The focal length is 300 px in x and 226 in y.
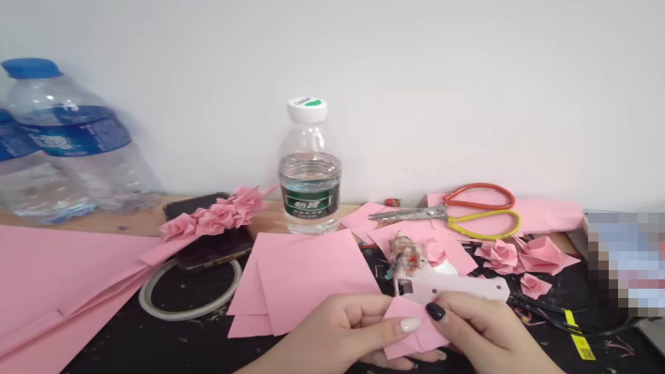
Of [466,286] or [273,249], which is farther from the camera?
[273,249]

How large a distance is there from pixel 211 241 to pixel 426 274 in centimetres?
25.4

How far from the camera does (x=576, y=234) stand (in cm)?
36.0

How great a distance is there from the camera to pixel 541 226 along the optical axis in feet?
1.180

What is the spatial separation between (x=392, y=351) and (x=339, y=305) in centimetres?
6.0

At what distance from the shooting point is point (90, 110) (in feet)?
1.132

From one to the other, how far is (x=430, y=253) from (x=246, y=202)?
0.230 metres

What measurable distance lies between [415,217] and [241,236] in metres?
0.219

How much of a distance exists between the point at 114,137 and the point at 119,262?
16.7 centimetres

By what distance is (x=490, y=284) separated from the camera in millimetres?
281

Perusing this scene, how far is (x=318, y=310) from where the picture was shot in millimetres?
245

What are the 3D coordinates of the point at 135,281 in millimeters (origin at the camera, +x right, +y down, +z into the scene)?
(-176, 116, 334)

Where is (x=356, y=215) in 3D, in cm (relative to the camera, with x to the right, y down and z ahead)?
(3.7, 5.2, 42.3)

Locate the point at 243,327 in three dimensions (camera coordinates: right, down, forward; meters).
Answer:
(-0.073, 0.164, 0.298)

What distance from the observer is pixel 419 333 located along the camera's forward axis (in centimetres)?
22.7

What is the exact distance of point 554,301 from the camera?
0.292m

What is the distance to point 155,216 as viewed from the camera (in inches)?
17.39

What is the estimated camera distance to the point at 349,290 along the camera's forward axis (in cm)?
31.1

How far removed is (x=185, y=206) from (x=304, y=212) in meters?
0.188
